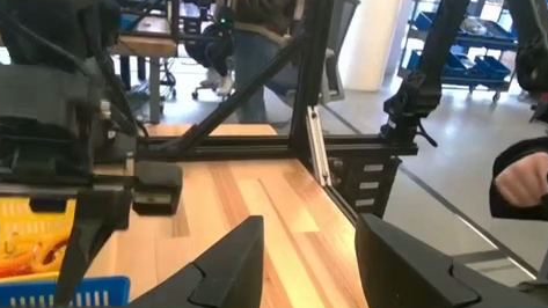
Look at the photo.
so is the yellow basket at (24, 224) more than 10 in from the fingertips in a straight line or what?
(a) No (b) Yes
b
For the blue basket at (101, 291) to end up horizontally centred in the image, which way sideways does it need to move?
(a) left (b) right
b
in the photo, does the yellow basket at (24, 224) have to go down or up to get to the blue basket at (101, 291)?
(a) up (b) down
b
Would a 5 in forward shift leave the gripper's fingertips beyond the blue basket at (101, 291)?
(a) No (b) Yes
a
